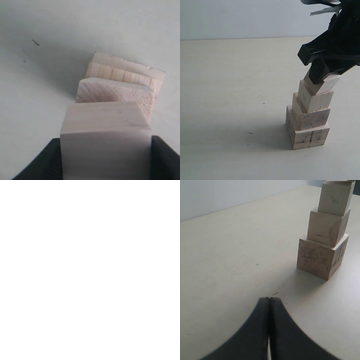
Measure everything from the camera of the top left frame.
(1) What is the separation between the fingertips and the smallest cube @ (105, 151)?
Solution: 1.3 centimeters.
